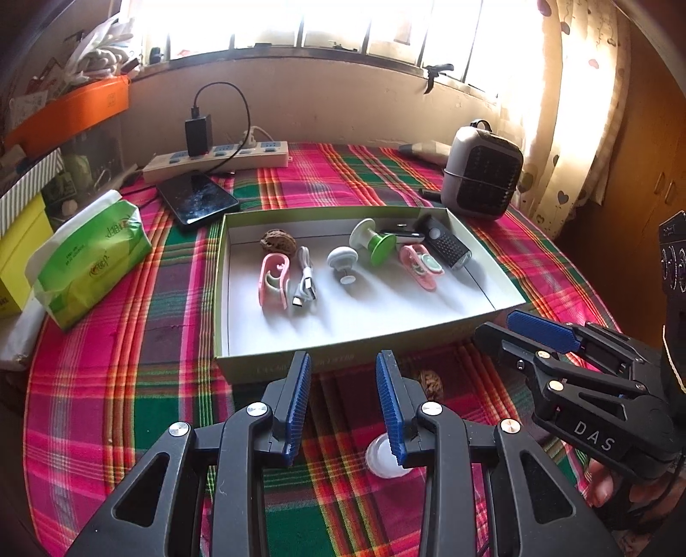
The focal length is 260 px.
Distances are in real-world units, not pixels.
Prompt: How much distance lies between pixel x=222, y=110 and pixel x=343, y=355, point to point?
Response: Going straight from pixel x=222, y=110 to pixel x=343, y=355 covers 0.541m.

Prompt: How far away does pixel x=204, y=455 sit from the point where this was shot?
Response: The camera is separated from pixel x=204, y=455 by 0.062m.

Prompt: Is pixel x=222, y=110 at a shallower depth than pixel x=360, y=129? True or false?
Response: true

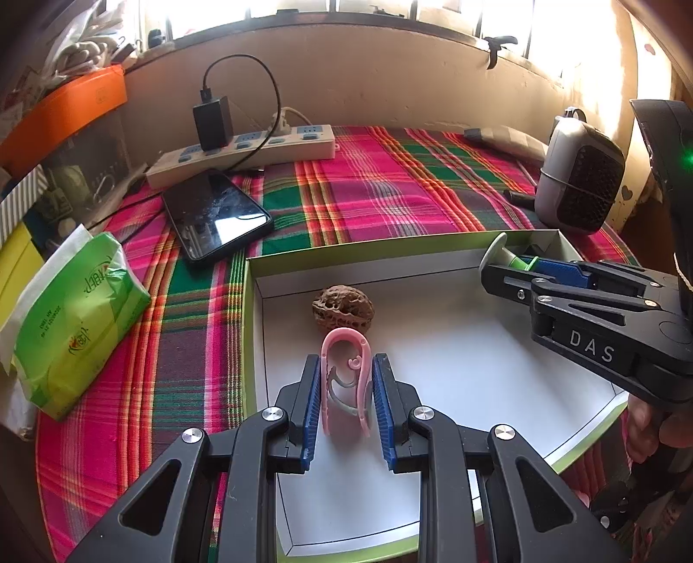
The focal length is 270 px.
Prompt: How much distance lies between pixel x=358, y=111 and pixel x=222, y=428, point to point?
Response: Going straight from pixel x=358, y=111 to pixel x=222, y=428 covers 0.491m.

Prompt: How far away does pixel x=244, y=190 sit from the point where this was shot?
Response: The camera is separated from pixel x=244, y=190 by 0.250m.

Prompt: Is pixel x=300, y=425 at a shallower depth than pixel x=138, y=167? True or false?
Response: true

